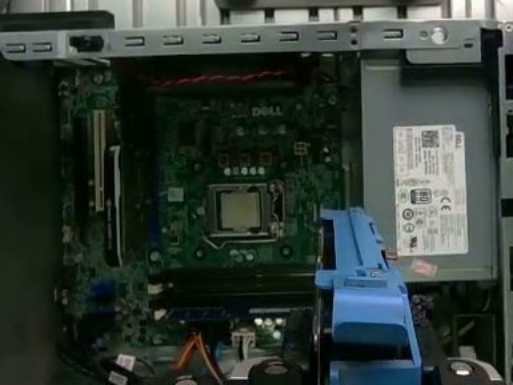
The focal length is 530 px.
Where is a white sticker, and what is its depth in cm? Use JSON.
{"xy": [431, 221], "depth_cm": 31.5}
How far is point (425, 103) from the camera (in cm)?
31.6
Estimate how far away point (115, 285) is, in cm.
45.1
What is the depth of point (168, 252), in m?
0.453
